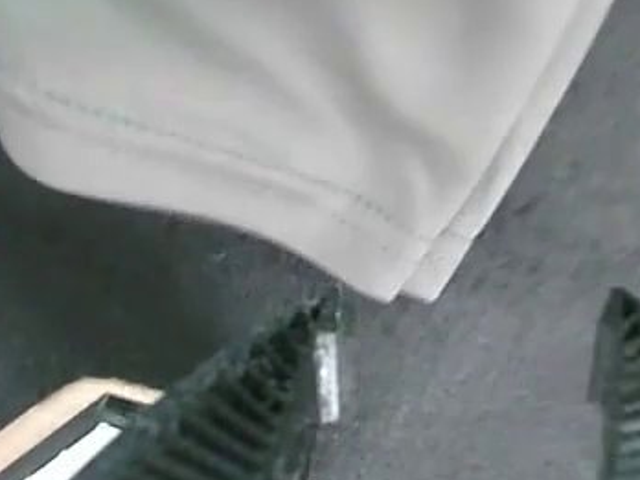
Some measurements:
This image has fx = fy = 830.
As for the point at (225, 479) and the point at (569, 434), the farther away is the point at (569, 434).
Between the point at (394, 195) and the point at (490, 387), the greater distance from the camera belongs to the point at (490, 387).
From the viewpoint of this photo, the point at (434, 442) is 228 mm away.
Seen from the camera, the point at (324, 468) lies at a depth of 236 mm.
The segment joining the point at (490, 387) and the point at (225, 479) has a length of 135 mm.
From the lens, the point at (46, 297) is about 222 mm away.
